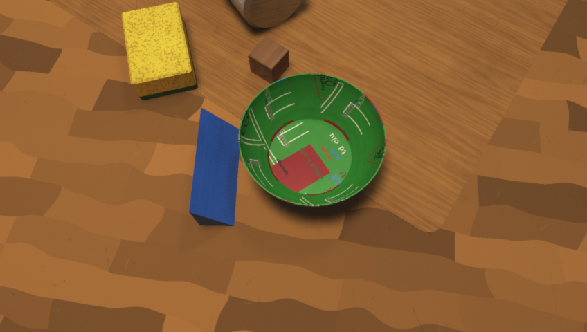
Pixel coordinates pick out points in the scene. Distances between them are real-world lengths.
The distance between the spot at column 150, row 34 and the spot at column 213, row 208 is 18.7 cm.
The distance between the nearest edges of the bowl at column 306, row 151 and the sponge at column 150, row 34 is 7.7 cm.
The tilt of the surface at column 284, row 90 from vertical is 23 degrees.
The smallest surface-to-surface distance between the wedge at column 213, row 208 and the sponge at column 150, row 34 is 4.8 cm.
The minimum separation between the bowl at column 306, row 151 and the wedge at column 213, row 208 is 2.7 cm.
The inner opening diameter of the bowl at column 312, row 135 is 12.0 cm.
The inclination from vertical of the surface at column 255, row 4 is 0 degrees.
